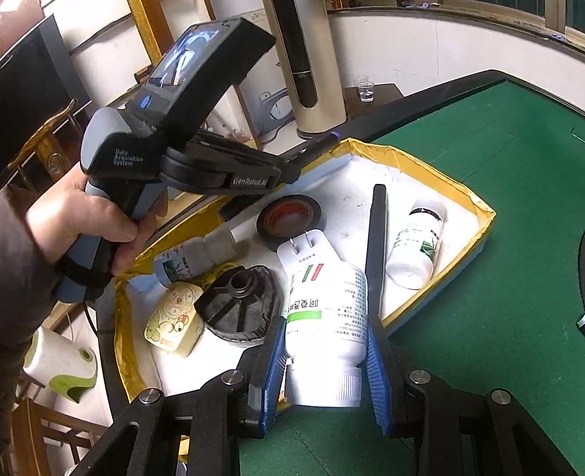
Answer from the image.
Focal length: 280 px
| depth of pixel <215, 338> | 20.6cm |
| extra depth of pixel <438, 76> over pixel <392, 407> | 109.6cm |
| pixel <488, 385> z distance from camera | 13.0cm |
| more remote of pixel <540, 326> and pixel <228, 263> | pixel <228, 263> |
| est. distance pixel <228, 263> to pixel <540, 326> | 27.0cm |
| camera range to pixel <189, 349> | 19.9cm |
